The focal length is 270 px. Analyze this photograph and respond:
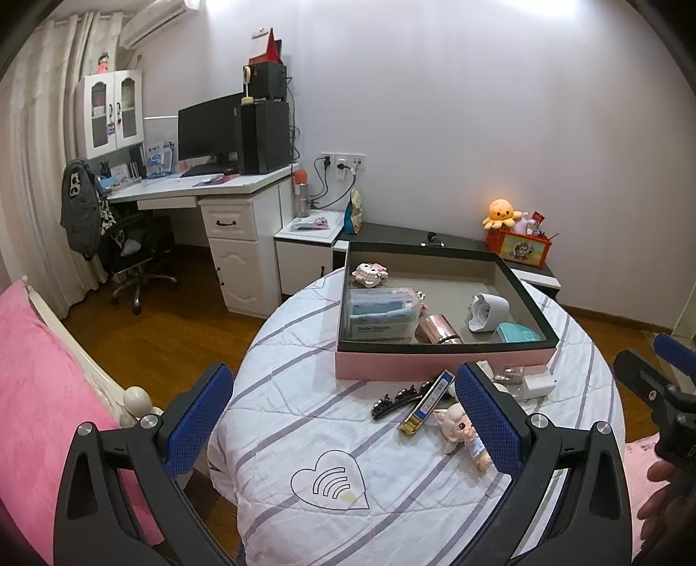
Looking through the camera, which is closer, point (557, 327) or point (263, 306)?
point (557, 327)

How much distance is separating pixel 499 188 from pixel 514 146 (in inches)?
10.31

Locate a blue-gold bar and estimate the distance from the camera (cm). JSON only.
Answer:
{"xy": [426, 403], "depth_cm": 23.7}

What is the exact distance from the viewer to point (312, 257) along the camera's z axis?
1.28m

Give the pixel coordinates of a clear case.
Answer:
[381,316]

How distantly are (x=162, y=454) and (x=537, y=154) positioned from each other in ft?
5.41

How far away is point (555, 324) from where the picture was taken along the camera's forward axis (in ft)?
1.14

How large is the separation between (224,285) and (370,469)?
1313 mm

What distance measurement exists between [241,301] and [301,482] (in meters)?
1.29

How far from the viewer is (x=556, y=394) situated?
24.3 centimetres

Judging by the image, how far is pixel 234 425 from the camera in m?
0.23

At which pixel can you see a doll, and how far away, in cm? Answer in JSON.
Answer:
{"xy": [461, 433], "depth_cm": 20.3}

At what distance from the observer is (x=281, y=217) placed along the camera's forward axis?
1.32m

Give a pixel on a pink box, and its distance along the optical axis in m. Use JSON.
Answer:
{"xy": [440, 370], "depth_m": 0.273}

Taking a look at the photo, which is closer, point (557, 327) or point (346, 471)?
point (346, 471)

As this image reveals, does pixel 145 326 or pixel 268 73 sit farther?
pixel 145 326

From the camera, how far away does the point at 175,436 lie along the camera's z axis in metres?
0.06

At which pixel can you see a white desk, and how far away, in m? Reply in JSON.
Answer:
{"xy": [205, 190], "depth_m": 1.033}

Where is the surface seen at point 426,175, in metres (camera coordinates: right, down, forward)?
(0.446, -0.585, 1.280)

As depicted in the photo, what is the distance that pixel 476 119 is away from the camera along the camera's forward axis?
1036mm

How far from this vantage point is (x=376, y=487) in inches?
7.20

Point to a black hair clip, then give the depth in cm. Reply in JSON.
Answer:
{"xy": [398, 399], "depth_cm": 25.8}

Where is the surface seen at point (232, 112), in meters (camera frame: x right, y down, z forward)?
(-0.597, -0.957, 1.155)
